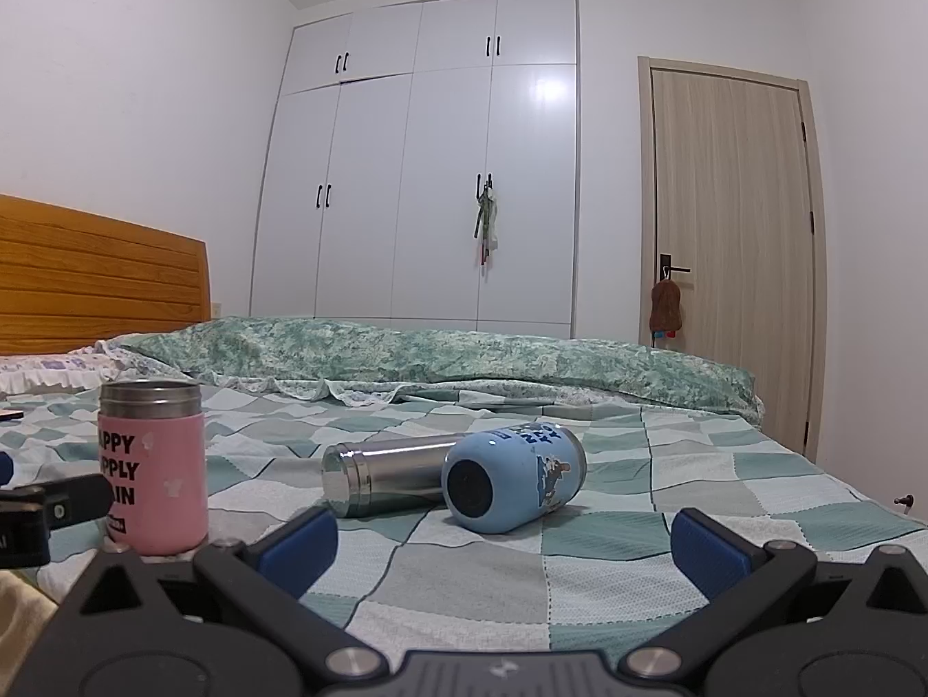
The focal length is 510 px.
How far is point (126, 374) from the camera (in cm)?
109.4
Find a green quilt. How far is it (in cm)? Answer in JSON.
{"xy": [437, 355], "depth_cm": 120.1}
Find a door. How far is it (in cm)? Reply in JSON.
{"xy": [732, 238], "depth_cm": 217.5}
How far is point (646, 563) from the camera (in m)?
0.31
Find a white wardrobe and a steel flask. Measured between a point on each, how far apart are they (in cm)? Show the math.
White wardrobe: at (430, 169), depth: about 236.0 cm
Steel flask: at (385, 469), depth: about 41.6 cm
Difference in the image plane: about 119.5 cm
Depth difference = 236.0 - 41.6 = 194.4 cm
Straight-line distance = sqrt(difference in the image plane^2 + depth difference^2) = sqrt(119.5^2 + 194.4^2) = 228.2 cm
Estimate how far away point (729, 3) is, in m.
2.05
